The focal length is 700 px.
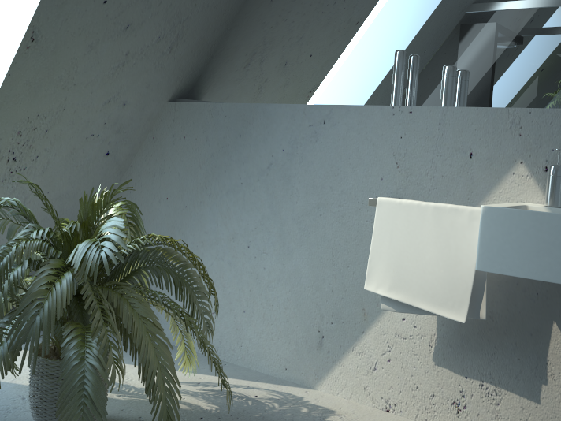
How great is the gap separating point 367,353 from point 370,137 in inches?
34.8

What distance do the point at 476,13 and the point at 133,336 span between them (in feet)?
5.76

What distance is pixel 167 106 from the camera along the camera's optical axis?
138 inches

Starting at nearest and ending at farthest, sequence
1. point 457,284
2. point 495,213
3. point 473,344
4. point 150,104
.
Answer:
1. point 495,213
2. point 457,284
3. point 473,344
4. point 150,104

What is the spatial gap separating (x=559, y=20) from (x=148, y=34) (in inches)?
66.3

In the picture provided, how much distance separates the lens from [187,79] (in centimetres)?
349

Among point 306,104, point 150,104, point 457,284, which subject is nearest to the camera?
point 457,284

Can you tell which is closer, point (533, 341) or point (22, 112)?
point (533, 341)

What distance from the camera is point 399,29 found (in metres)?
2.90

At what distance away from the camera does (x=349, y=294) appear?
2.94m

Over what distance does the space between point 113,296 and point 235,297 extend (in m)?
1.14

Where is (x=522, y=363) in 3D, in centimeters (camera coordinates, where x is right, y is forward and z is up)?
(86, 254, -54)

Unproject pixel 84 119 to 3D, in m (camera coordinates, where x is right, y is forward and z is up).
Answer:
(-0.91, 3.21, 0.42)

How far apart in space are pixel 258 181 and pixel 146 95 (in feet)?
2.38

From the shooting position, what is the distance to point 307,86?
10.4 ft

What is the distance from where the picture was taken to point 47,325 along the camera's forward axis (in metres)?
2.01

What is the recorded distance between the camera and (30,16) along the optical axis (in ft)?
8.64

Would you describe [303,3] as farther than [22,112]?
Yes

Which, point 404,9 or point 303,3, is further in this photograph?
point 303,3

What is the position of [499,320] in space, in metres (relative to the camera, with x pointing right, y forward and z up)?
(0.79, 2.58, -0.40)

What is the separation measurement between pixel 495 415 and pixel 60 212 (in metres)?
2.29

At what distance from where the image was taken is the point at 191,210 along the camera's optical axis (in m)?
3.44

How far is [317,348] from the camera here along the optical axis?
3.04 metres
